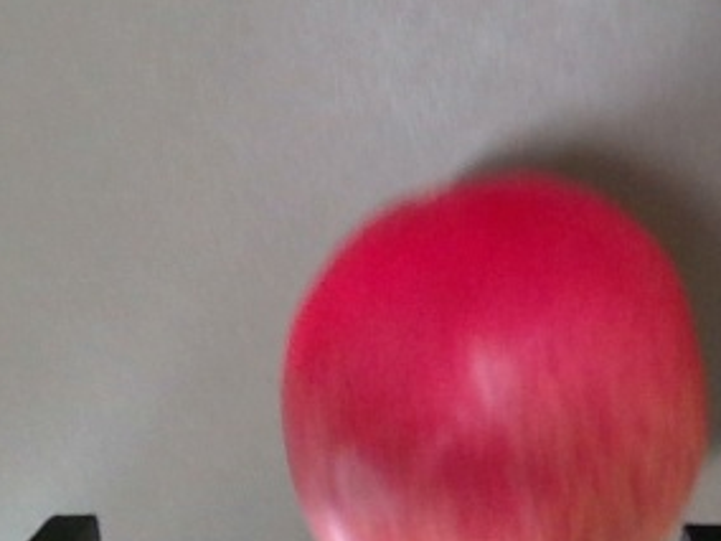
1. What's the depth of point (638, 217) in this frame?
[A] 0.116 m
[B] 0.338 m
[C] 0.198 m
[C]
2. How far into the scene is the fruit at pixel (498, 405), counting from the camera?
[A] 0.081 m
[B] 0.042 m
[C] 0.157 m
[C]
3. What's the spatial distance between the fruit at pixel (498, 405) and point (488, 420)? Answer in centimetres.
0.3 cm.
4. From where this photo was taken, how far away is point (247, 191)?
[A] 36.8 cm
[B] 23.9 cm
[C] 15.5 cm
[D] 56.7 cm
[B]
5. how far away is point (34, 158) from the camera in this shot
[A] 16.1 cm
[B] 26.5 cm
[B]
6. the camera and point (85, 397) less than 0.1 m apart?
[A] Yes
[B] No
[B]
